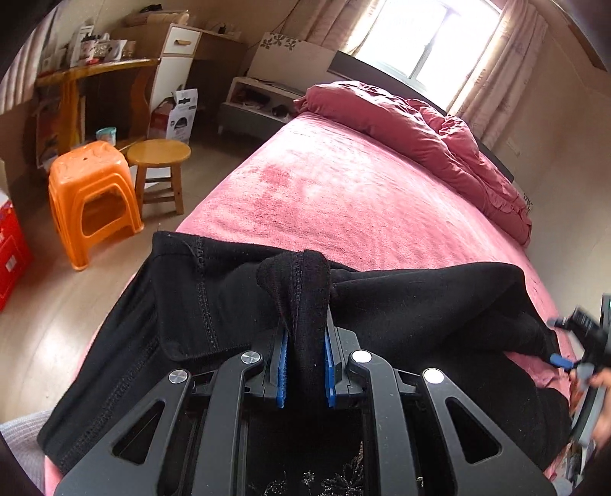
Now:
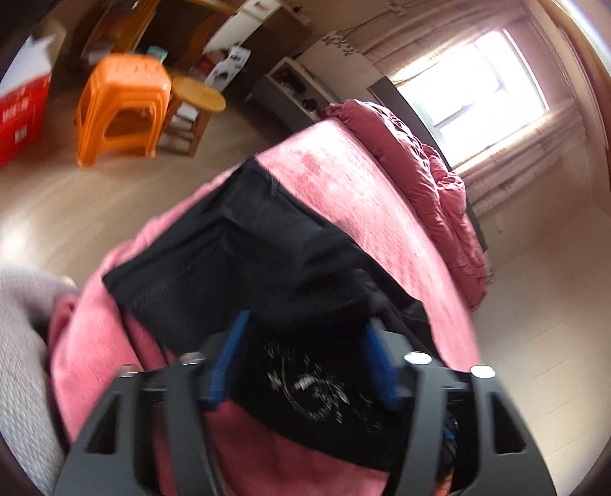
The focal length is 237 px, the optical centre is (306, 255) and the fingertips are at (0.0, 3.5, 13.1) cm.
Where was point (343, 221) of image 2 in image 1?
[336, 231]
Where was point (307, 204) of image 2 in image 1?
[272, 236]
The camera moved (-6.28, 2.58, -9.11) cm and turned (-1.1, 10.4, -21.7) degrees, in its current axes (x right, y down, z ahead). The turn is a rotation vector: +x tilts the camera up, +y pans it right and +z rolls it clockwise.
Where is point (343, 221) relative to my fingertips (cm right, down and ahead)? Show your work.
Match in image 1: (336, 231)
Lens distortion: small
With the camera's turn undone = (336, 231) rotated by (1.1, -10.4, 21.7) degrees = (301, 231)
Parallax in x = 301 - 343 = -42 px
Pixels from centre = 301 - 306 = -5 px
Depth = (focal length · move right - pixels from centre · move ahead) / parallax = (237 · (-6.28) - (-5) · (-9.11)) / (-42) = (-1488.36 - 45.55) / (-42) = -1533.91 / (-42) = 36.5 cm
Right of the camera ≈ 5.9 cm
Down from the camera ≈ -5.3 cm
From the fingertips = (right, down, depth) - fingertips = (5.9, -5.3, 36.5) - (0.0, 3.5, 13.1) = (5.9, -8.8, 23.4) cm
Is that point where the fingertips would close? no
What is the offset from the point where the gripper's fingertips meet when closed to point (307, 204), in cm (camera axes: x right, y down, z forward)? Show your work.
Match in image 1: (272, 236)
Lens distortion: small
With the camera's turn undone = (272, 236) rotated by (1.1, -10.4, 21.7) degrees = (238, 211)
Parallax in x = 238 - 307 = -69 px
Pixels from centre = 238 - 306 = -68 px
Depth = (focal length · move right - pixels from centre · move ahead) / parallax = (237 · (-6.28) - (-68) · (-9.11)) / (-69) = (-1488.36 - 619.48) / (-69) = -2107.84 / (-69) = 30.5 cm
Right of the camera = (x - centre x) · depth / focal length = (307 - 306) · 30.5 / 237 = 0.1 cm
Down from the camera = (y - centre y) · depth / focal length = (204 - 255) · 30.5 / 237 = -6.6 cm
From the fingertips = (right, down, depth) - fingertips = (0.1, -6.6, 30.5) - (0.0, 3.5, 13.1) = (0.1, -10.1, 17.4) cm
Is that point where the fingertips would close? no
